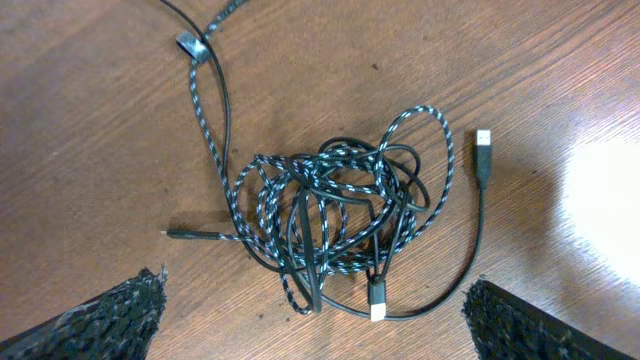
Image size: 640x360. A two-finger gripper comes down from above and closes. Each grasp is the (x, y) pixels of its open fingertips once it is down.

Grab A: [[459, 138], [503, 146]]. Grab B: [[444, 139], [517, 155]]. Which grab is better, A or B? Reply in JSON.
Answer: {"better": "A", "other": "blocked"}

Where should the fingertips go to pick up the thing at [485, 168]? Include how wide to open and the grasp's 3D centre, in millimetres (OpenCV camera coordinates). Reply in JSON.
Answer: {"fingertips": [[460, 160], [501, 160]], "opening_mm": 33, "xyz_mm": [134, -17, 271]}

